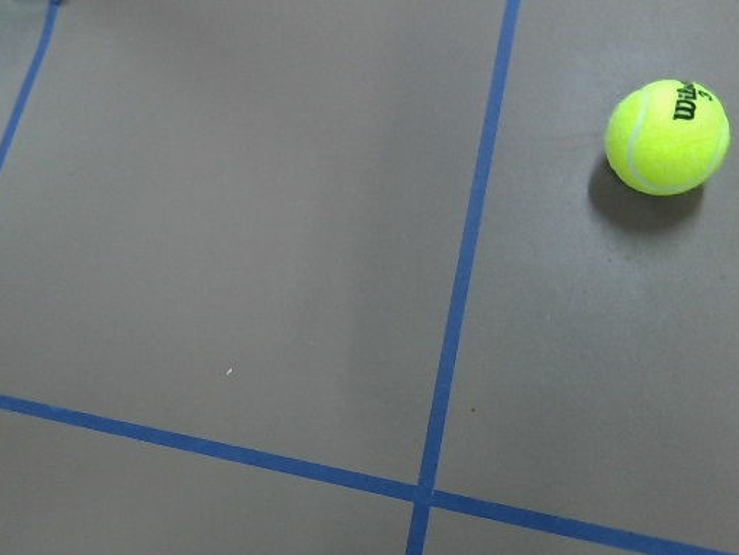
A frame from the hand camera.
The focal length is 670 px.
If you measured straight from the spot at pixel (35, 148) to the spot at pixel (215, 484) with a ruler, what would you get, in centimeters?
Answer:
About 32.6 centimeters apart.
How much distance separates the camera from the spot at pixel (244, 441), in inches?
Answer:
Estimated at 17.3 inches.
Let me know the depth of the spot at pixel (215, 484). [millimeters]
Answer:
It's roughly 432 millimeters from the lens.
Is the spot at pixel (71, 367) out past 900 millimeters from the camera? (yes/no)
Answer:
No.
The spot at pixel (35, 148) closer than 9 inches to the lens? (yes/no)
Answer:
No.
